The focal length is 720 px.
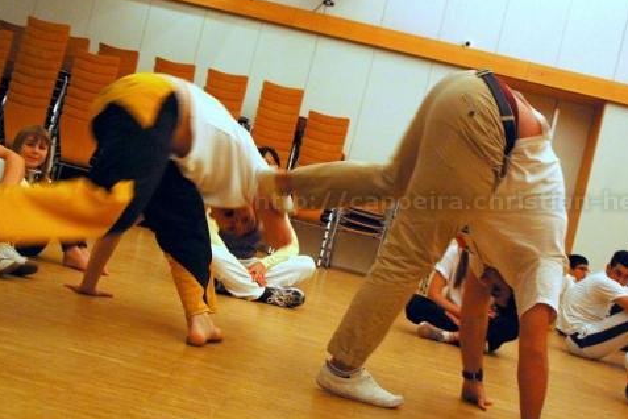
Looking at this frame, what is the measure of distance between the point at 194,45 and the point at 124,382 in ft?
22.4

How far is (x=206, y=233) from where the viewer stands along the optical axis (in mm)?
2486

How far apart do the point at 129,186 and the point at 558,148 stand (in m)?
6.98

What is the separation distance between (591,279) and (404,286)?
3132 millimetres

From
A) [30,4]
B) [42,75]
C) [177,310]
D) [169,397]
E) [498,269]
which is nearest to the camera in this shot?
[169,397]

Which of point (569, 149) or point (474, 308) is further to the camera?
point (569, 149)

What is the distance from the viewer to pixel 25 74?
22.0 ft

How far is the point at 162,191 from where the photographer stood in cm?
239

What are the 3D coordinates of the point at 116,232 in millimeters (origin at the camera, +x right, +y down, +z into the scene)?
(-507, 59, 1857)

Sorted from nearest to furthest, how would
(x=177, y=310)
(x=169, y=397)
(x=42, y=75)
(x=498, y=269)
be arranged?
(x=169, y=397) → (x=498, y=269) → (x=177, y=310) → (x=42, y=75)

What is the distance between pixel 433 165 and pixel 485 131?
0.56 ft

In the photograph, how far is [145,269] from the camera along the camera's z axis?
3985 mm

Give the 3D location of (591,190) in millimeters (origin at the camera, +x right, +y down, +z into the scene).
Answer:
(2897, -199, 7427)

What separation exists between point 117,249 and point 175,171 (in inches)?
93.1

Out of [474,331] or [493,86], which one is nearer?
[493,86]

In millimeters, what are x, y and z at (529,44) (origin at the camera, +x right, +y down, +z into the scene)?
(2318, -1773, 7650)

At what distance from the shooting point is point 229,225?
8.14 ft

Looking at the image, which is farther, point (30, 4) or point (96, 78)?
point (30, 4)

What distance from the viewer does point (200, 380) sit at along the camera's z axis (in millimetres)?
1987

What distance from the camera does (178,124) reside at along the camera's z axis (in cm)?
190

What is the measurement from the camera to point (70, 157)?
6.44m

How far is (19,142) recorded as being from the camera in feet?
10.7

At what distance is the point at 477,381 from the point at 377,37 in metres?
5.88
